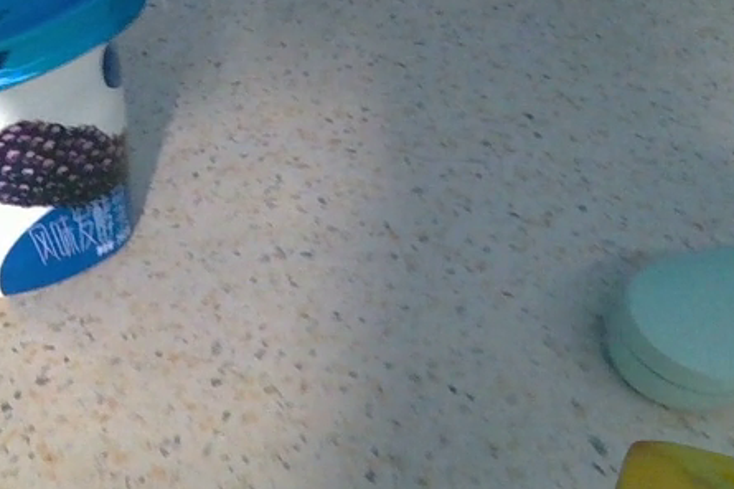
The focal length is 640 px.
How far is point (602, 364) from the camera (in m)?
0.194
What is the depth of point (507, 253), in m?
0.222
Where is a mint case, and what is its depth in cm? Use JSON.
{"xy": [715, 324], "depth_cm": 17.3}
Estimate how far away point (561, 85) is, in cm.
28.0
